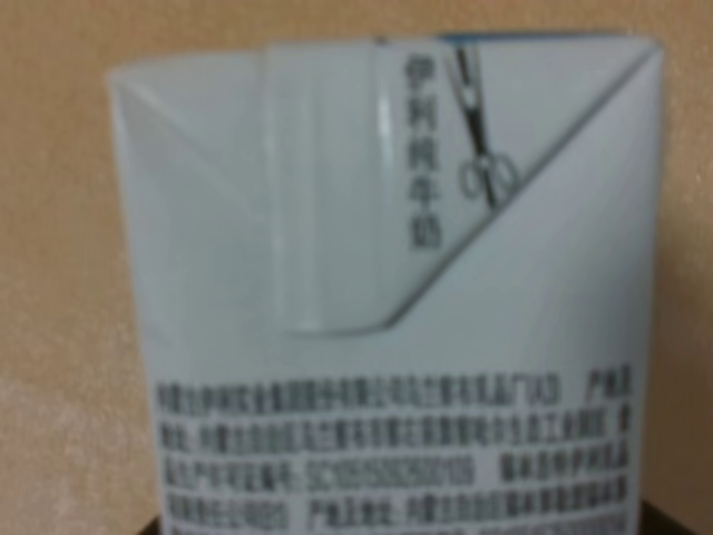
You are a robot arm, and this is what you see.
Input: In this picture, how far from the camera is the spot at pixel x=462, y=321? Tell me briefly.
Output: Roughly 6.8 centimetres from the viewpoint.
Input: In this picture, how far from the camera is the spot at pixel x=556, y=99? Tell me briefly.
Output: Roughly 6.6 centimetres from the viewpoint.
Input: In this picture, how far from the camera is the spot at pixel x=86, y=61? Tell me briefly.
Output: Roughly 14.3 centimetres from the viewpoint.
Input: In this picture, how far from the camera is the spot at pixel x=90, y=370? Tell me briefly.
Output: Roughly 15.4 centimetres from the viewpoint.
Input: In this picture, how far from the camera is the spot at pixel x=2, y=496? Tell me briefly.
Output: Roughly 15.9 centimetres from the viewpoint.
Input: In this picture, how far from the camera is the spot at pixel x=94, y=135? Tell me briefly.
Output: Roughly 14.6 centimetres from the viewpoint.
